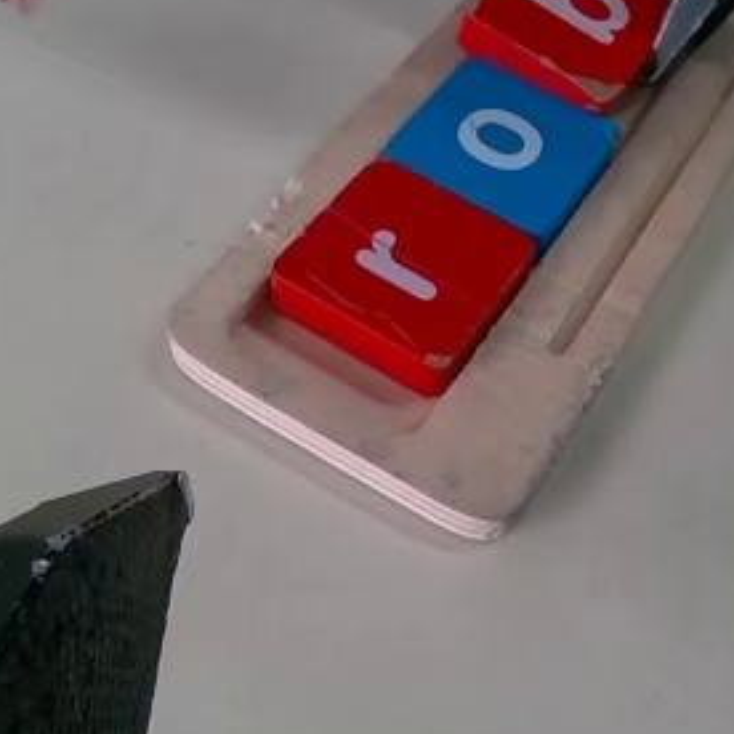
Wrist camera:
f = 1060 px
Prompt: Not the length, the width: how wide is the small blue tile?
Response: 3.0 centimeters

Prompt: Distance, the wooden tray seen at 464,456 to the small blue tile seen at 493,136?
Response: 5.9 centimeters

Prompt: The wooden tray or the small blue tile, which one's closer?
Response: the wooden tray

